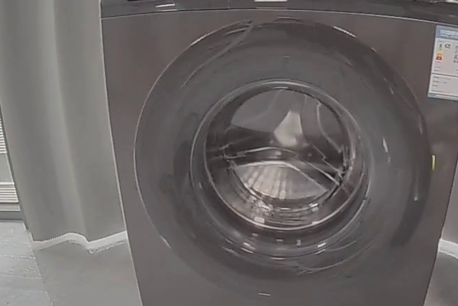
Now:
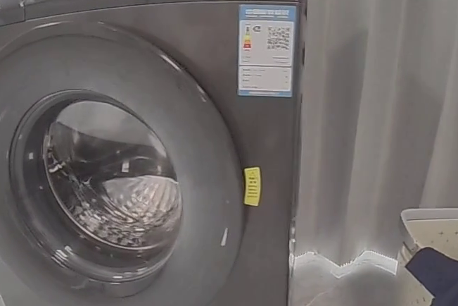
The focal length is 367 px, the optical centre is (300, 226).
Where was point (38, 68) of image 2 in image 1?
[237, 56]
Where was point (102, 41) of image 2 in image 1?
[313, 39]
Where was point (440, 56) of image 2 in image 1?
out of view
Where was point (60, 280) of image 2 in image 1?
[225, 260]
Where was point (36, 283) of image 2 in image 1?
[188, 263]
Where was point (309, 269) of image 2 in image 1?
hidden
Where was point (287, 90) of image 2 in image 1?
out of view
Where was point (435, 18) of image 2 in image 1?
out of view
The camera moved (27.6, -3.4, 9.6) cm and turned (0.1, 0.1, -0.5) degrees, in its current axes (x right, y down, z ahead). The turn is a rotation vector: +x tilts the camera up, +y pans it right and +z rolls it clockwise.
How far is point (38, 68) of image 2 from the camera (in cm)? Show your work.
Match in image 1: (237, 56)
Lens distortion: too large to triangulate
Depth ~ 42.3 cm
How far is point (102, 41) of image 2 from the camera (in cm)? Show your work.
Match in image 1: (313, 39)
Lens distortion: too large to triangulate
Depth ~ 40.7 cm
